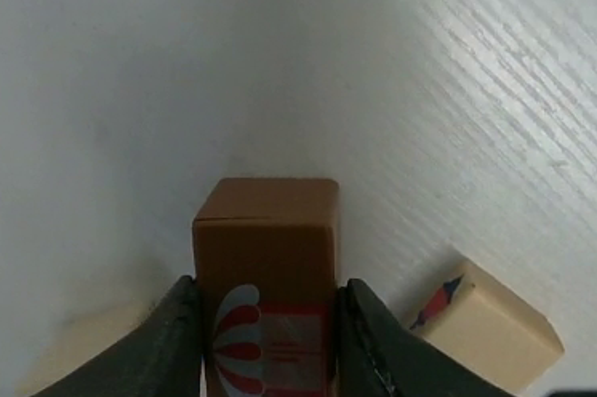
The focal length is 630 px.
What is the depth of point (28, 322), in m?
0.178
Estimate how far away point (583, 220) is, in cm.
14.9
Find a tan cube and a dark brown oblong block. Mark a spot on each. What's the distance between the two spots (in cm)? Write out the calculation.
Tan cube: at (474, 317), depth ≈ 14.7 cm
Dark brown oblong block: at (264, 232), depth ≈ 12.6 cm
Offset across the image ≈ 5.3 cm
Depth offset = 14.7 − 12.6 = 2.1 cm
Total distance = √(offset across the image² + depth offset²) = √(5.3² + 2.1²) = 5.7 cm
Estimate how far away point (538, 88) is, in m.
0.141
